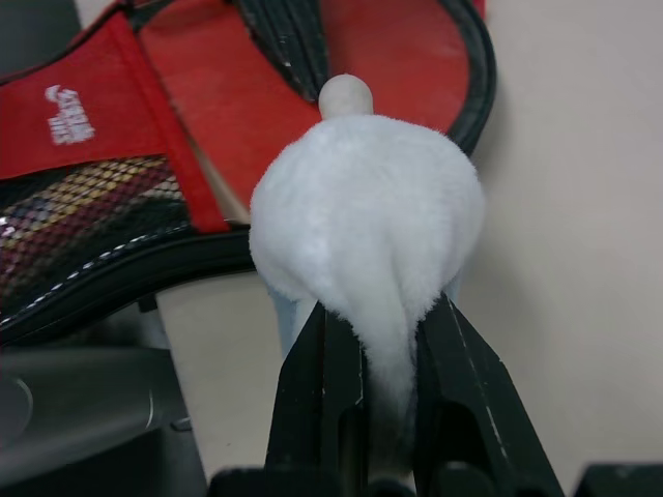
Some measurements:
> I need the actual distance from the surface at (x=424, y=411) to the surface at (x=215, y=123), not the on-screen one.
A: 59.5cm B: 16.2cm C: 8.4cm D: 31.0cm
B
> Depth ordering question: the surface at (x=424, y=411) in front of the surface at (x=220, y=231) relative to the camera?
A: Yes B: No
A
> What's the distance to the surface at (x=310, y=172) from the camera position?
A: 4.4cm B: 7.7cm
B
> Please report the distance between the lens and the surface at (x=30, y=427).
A: 15.0cm B: 30.7cm
B
